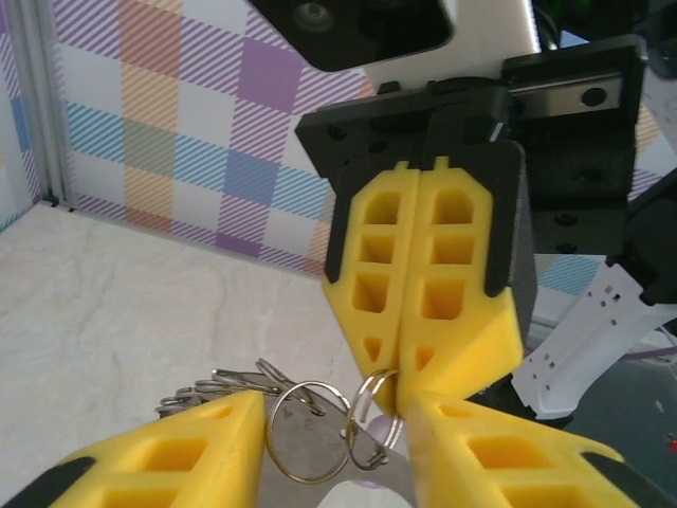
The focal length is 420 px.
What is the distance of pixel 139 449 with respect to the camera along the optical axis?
6.8 centimetres

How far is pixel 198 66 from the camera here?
606 mm

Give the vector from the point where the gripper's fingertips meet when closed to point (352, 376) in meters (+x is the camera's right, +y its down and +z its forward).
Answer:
(0.029, 0.142, 0.517)

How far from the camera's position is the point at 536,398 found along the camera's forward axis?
465 mm

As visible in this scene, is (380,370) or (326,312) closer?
(380,370)

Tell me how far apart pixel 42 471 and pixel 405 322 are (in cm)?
48.6

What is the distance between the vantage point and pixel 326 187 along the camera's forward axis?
71.1 cm

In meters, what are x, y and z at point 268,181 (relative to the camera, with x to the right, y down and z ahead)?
(-0.110, -0.127, 0.714)

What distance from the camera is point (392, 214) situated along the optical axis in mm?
119

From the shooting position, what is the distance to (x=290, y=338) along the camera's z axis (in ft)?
2.069

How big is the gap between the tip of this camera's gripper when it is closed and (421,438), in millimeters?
20

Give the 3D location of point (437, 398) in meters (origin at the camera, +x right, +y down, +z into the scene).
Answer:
(0.021, 0.029, 0.084)

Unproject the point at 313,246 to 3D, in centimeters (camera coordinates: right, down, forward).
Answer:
(-3.6, -1.8, 79.0)

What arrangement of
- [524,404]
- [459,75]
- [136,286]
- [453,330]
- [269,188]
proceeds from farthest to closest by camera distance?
[269,188], [136,286], [524,404], [459,75], [453,330]

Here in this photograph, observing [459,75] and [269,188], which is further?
[269,188]

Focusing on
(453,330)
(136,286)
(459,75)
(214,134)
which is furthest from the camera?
(214,134)

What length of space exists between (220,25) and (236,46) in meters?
0.032

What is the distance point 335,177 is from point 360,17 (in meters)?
0.062

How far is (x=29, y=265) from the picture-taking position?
1.959 feet

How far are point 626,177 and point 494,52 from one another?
54 millimetres

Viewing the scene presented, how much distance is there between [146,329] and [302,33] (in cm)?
55.2

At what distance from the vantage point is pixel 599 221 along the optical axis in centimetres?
13.2

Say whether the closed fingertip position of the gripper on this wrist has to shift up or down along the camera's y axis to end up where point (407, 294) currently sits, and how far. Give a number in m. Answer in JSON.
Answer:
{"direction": "up", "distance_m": 0.025}

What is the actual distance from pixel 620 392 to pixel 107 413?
0.754 m

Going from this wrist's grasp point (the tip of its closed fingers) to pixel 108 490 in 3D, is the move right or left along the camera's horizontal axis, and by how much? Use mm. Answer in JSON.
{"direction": "left", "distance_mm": 33}

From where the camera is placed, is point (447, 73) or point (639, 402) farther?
point (639, 402)

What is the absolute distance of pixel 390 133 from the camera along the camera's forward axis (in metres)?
0.131
